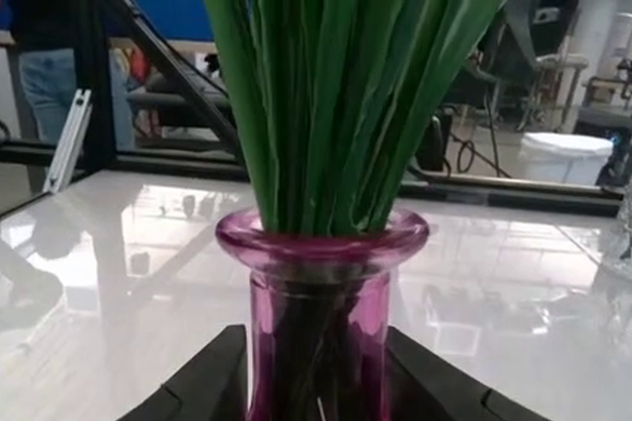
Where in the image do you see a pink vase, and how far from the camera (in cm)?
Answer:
column 316, row 368, 8 centimeters
